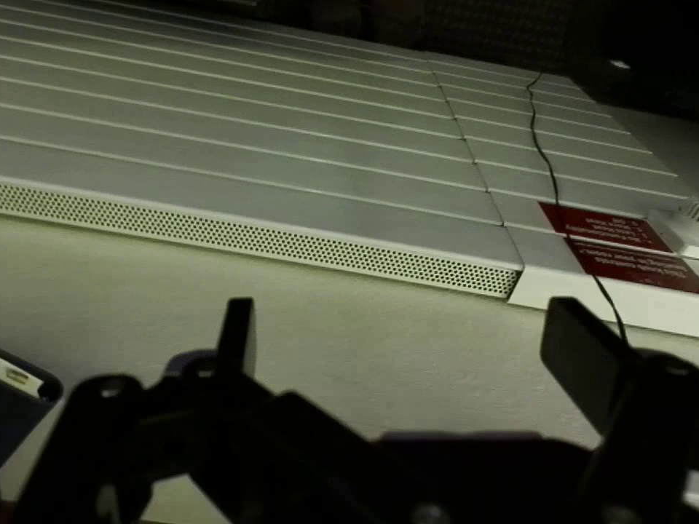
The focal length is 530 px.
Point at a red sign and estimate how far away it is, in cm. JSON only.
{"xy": [601, 226], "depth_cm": 58.0}
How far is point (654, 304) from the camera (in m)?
0.50
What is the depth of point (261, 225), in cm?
47.9
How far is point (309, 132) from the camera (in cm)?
66.1
